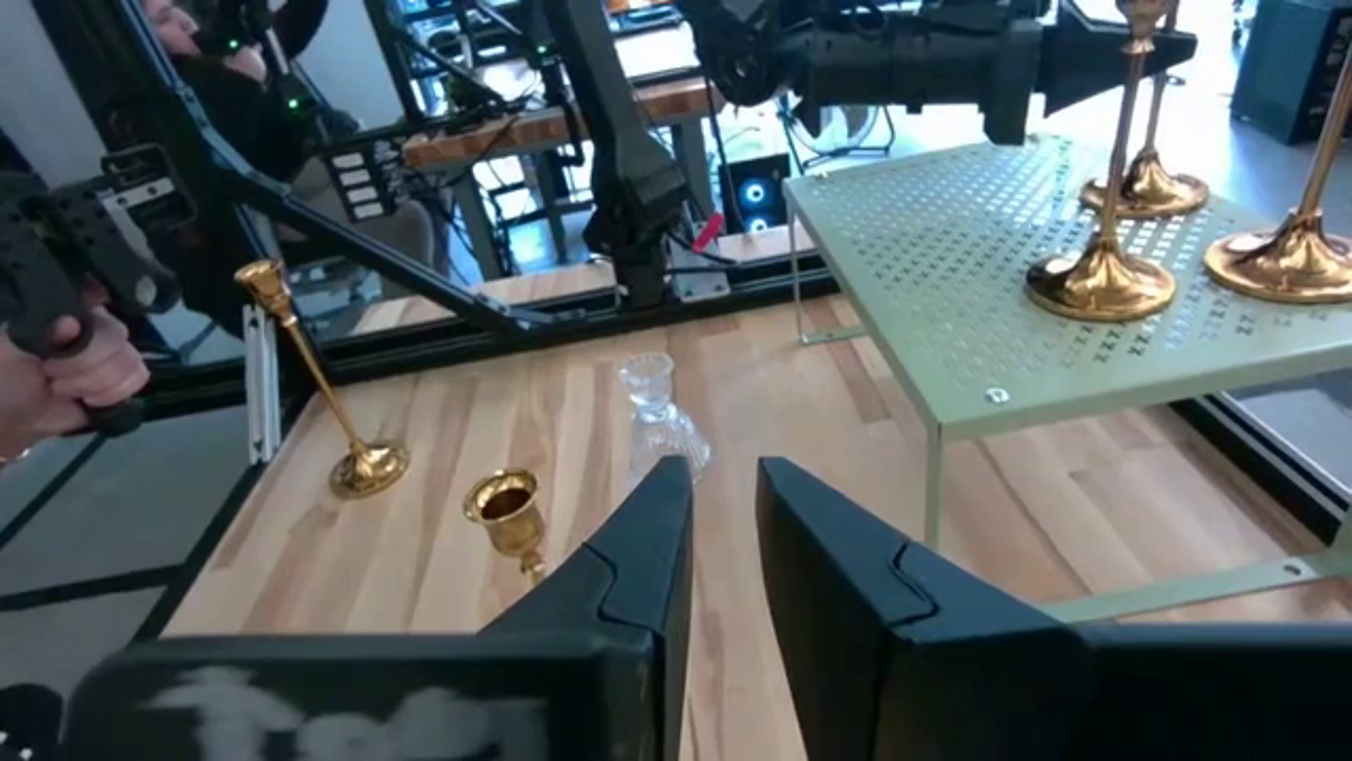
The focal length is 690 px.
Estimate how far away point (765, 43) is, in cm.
44.2
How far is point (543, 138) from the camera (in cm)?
161.1
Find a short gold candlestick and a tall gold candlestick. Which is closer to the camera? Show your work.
Short gold candlestick: at (499, 504), depth ≈ 29.6 cm
Tall gold candlestick: at (1162, 193), depth ≈ 39.5 cm
Comparison: 29.6 < 39.5
Answer: short gold candlestick
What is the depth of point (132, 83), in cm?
53.6
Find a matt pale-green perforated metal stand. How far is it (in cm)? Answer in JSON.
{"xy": [932, 225], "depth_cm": 44.4}
